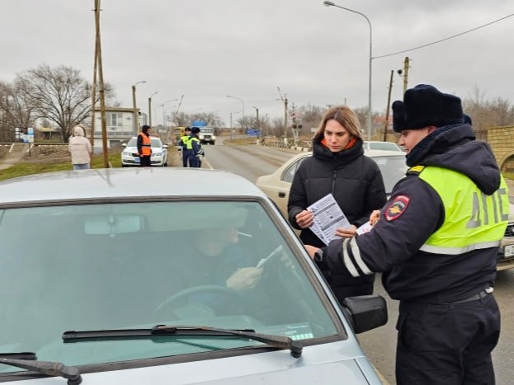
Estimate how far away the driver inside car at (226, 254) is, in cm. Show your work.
Opposite edges: (189, 268), (263, 268)
Actual size ≈ 34.9 cm
Apparent size = 263 − 189 = 74 px
Focal length ≈ 450 px
Distance = focal length × actual size / apparent size = 450 × 34.9 / 74 = 212.2 cm
